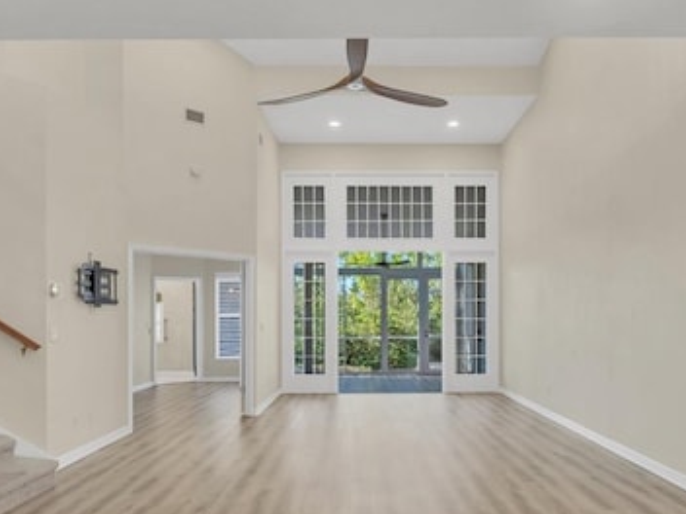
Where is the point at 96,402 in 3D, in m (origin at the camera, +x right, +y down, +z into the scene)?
(-2.27, 1.36, 5.07)

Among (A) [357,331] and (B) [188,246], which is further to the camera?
(A) [357,331]

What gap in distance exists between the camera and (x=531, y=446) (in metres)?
4.93

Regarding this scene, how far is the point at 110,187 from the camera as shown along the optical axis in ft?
17.7

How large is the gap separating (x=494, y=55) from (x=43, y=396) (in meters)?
6.16

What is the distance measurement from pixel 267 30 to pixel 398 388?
714 centimetres

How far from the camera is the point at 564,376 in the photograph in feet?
19.4

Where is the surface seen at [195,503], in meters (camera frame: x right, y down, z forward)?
(-0.97, 1.65, 3.54)

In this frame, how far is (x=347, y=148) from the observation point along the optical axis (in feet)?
29.1

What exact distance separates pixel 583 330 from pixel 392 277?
5.76 m

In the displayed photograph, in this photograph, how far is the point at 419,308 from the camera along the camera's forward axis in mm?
11206

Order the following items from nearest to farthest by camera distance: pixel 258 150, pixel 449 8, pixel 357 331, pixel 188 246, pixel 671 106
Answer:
pixel 449 8 < pixel 671 106 < pixel 188 246 < pixel 258 150 < pixel 357 331

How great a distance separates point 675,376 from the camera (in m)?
3.82

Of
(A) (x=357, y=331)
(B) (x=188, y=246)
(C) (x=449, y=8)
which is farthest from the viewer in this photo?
(A) (x=357, y=331)

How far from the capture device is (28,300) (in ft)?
14.6

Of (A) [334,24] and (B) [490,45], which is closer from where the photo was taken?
(A) [334,24]

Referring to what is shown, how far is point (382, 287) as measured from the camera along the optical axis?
10991 mm

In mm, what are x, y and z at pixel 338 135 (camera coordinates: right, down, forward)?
(-53, -1785, 8475)

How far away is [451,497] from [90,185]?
13.3 feet

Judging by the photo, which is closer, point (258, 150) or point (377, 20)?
point (377, 20)

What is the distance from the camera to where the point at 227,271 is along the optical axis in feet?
35.6

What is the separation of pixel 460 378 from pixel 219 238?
4.35m

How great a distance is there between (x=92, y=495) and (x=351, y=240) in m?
5.66
